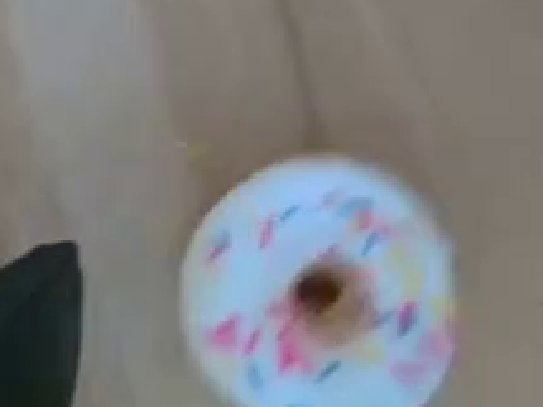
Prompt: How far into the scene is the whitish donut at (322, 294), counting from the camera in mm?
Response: 152 millimetres

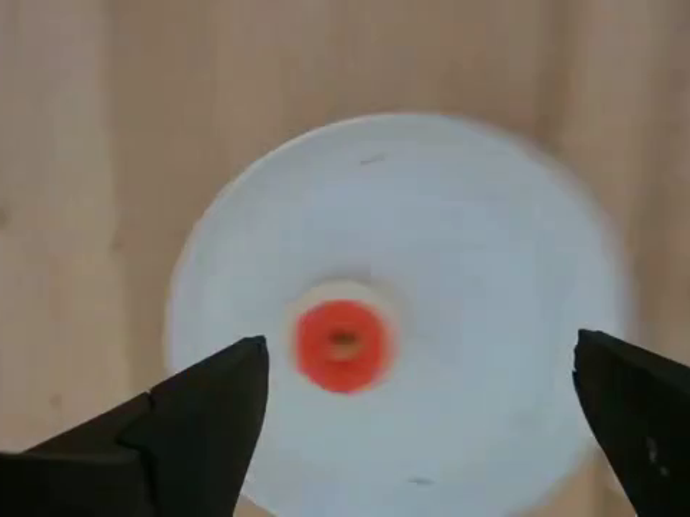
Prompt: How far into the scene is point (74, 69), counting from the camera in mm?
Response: 202 millimetres

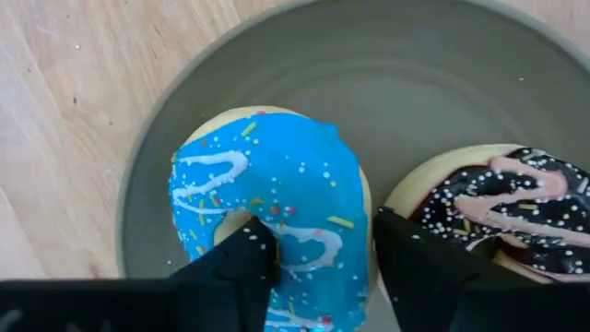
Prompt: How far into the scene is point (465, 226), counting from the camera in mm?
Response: 95 millimetres

